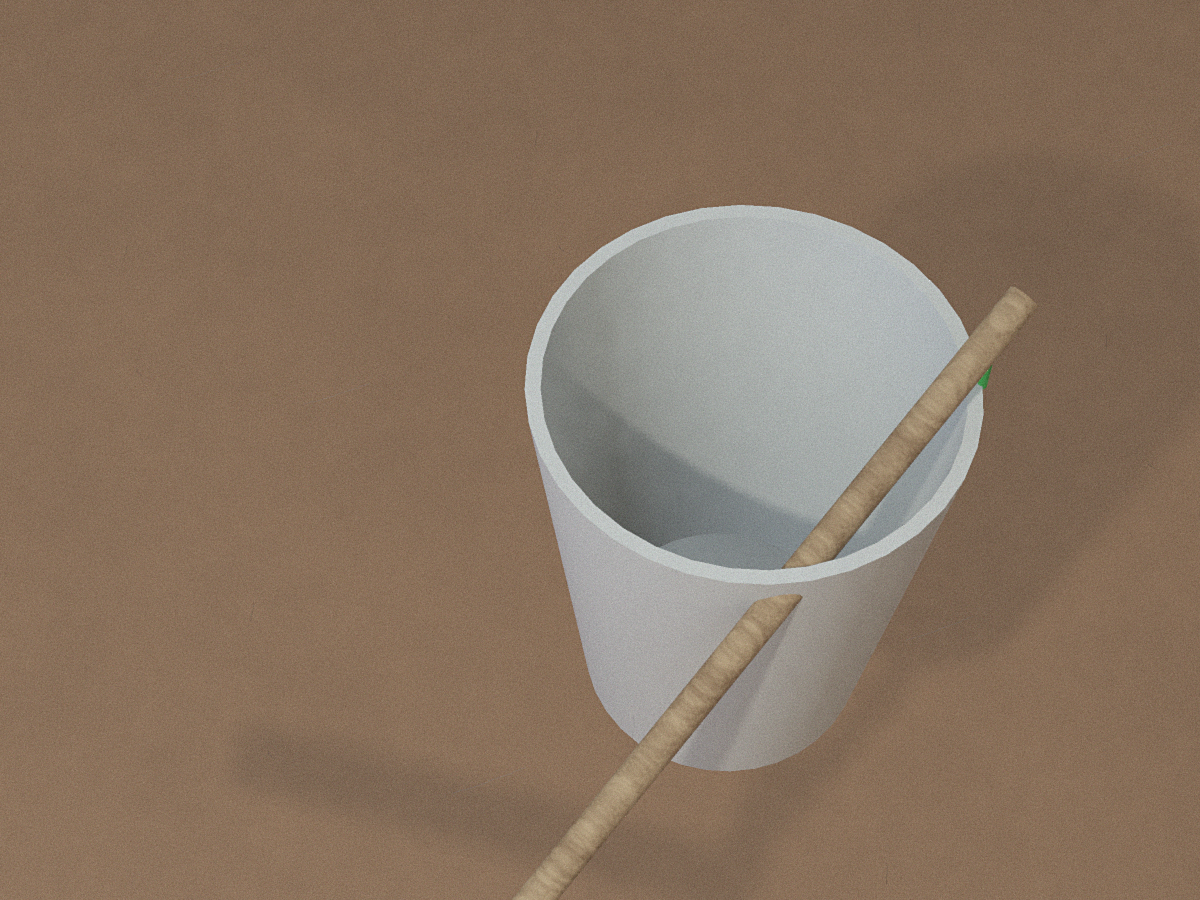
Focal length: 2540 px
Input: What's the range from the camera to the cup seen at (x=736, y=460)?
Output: Approximately 55.9 cm.
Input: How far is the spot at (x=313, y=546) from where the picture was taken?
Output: Approximately 94.8 cm.
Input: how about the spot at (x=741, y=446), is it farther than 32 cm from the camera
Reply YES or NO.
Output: YES.
